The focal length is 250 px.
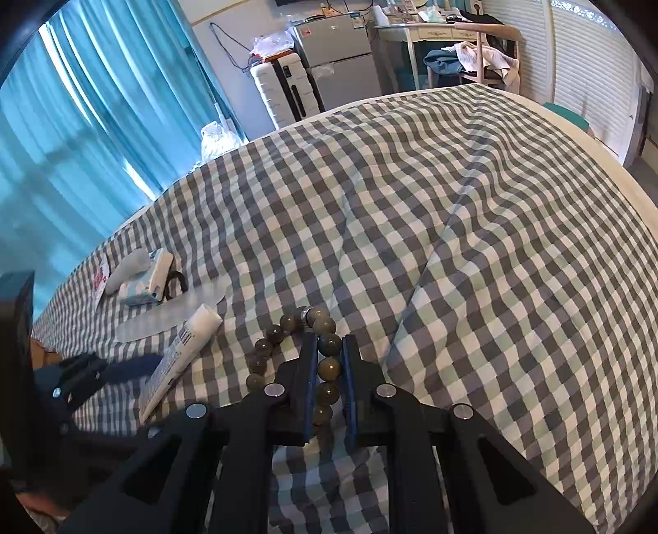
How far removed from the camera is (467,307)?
125 millimetres

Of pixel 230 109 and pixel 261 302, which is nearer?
pixel 261 302

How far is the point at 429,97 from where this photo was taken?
0.241 meters

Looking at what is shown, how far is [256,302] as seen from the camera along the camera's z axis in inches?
6.73

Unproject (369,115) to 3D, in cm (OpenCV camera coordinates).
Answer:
(4.4, -17.3, 23.2)

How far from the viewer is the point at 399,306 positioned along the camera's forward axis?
142mm

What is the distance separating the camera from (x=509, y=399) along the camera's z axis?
0.097m

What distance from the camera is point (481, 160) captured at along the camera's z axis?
16.9 centimetres

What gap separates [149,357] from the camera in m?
0.174

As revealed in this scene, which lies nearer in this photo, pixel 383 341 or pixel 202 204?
pixel 383 341

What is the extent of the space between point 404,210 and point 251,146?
17.9 centimetres

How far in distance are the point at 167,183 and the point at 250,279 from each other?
2.104 m

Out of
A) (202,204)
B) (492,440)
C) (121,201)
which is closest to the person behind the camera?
(492,440)

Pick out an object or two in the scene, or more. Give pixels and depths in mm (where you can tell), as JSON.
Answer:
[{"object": "bead bracelet", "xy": [296, 349]}, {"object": "tube", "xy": [180, 353], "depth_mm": 152}, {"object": "checked cloth", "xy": [472, 246], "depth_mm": 141}]

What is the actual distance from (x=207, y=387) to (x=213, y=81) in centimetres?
187.0

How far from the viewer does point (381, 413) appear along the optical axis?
6.9 centimetres

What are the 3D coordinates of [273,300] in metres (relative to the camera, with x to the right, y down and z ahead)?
(-0.037, 0.017, 0.169)

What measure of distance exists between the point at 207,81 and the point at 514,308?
196.7 cm
